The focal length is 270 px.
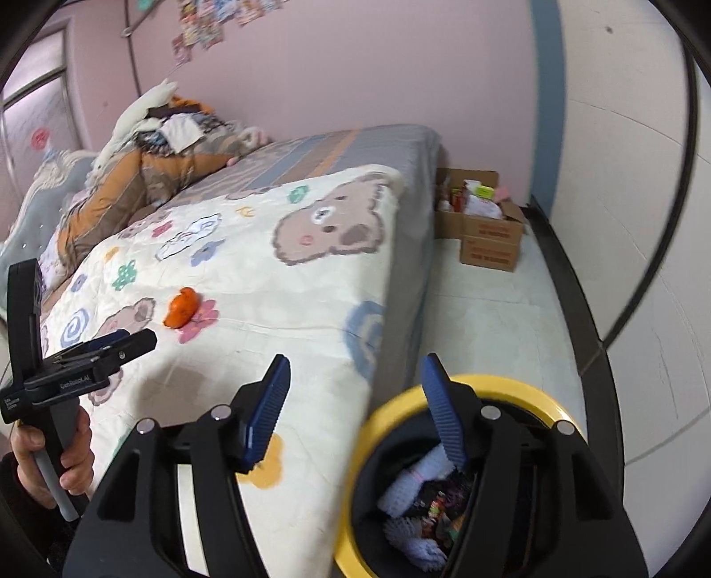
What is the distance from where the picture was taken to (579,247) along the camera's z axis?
78.9 centimetres

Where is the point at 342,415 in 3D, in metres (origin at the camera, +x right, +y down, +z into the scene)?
(-0.013, 0.110, 0.218)

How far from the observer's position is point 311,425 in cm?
21.2

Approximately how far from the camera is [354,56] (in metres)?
1.11

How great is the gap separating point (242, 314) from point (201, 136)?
4.399 ft

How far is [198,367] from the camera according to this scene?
27.0 centimetres

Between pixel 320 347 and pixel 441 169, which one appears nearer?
pixel 320 347

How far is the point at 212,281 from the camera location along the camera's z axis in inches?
15.56

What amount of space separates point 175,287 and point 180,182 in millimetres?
1117

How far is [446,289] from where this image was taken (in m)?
1.13

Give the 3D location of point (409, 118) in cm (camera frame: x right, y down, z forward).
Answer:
(29.9, -95.9, 131.1)

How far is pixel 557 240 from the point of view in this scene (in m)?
1.00

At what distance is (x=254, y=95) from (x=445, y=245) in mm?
1542

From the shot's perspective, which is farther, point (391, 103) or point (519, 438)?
point (391, 103)

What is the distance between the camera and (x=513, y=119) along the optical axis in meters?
1.11

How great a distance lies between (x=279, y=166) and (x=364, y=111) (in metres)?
0.71
